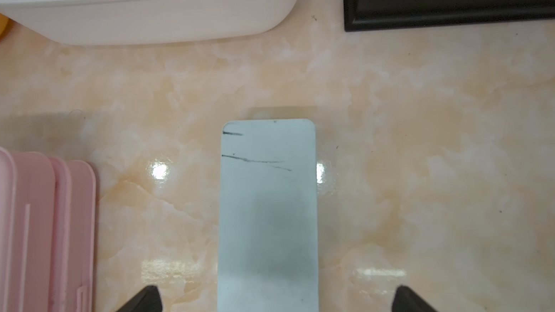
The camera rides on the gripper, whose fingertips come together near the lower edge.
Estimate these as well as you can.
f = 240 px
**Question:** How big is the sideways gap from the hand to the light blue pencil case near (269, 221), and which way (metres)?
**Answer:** I need to move sideways to line up with the light blue pencil case, and the move is 0.007 metres to the left.

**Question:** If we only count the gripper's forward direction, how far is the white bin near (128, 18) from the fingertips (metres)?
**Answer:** In the gripper's forward direction, the gap from the tips to the white bin measures 0.118 metres.

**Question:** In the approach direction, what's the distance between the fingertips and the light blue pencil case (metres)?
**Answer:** Along where the gripper points, the separation between its tips and the light blue pencil case is 0.062 metres.

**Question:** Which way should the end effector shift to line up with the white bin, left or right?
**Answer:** In the photo, the white bin is found to the left of the gripper.

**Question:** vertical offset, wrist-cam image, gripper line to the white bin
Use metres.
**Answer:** Aligning the fingers with the white bin, as seen in the wrist camera, takes a vertical move of 0.100 metres up.

